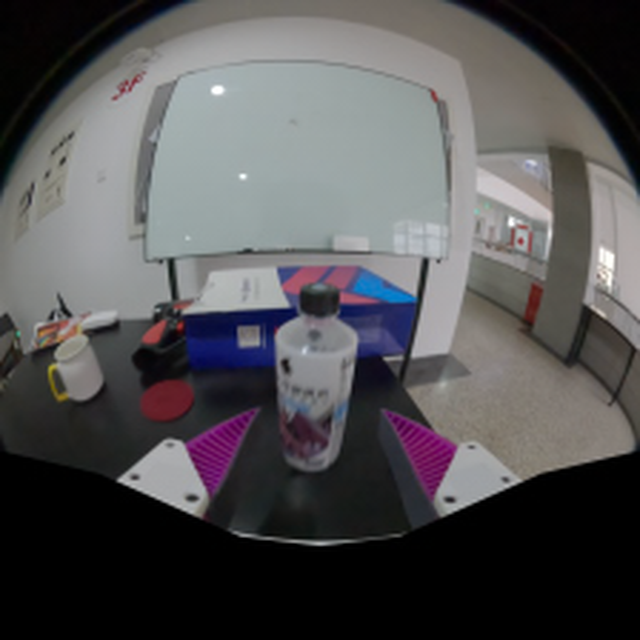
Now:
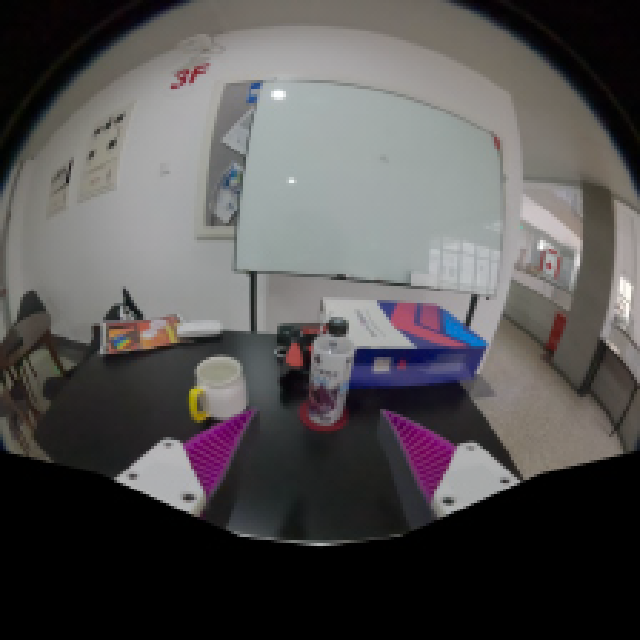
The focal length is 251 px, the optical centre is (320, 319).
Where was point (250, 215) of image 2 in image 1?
[159, 203]
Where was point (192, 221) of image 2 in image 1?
[125, 222]
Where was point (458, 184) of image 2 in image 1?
[385, 137]
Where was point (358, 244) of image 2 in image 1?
[267, 213]
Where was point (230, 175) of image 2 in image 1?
hidden
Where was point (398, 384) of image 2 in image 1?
hidden
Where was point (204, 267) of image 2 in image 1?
[137, 266]
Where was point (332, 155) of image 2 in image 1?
[237, 127]
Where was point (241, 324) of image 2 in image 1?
hidden
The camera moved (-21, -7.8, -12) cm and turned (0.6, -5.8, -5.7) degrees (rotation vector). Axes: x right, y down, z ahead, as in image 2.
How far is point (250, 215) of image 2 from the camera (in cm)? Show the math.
Match in image 1: (159, 203)
Lens distortion: too large to triangulate
Depth by eye ≈ 86.8 cm
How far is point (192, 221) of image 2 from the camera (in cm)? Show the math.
Match in image 1: (125, 222)
Lens distortion: too large to triangulate
Depth by eye ≈ 122.9 cm
